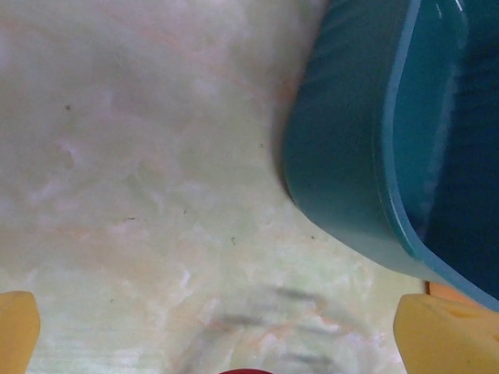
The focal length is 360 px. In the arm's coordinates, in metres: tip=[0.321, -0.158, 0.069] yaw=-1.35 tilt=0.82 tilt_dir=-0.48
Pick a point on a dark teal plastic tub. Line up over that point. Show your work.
Dark teal plastic tub: at (407, 191)
Spot straight below the gripper: (137, 261)
Gap right in the picture ≈ 0.185 m
Gap up in the picture ≈ 0.034 m
Picture right, in the arm's axes = (cos(yaw), sin(yaw)) = (cos(-1.35), sin(-1.35)) = (0.219, -0.976)
Picture up, in the arm's axes = (-sin(yaw), cos(yaw)) = (0.976, 0.219)
Move = gap right × picture right + gap up × picture up = 0.185 × (0.219, -0.976) + 0.034 × (0.976, 0.219) = (0.074, -0.173) m
New position = tip + move = (0.321, -0.158) + (0.074, -0.173) = (0.395, -0.331) m
Distance to move = √(0.074² + (-0.173)²) = 0.188 m
Lined up before the move (within 0.02 m)? 0.188 ≥ 0.02, so no
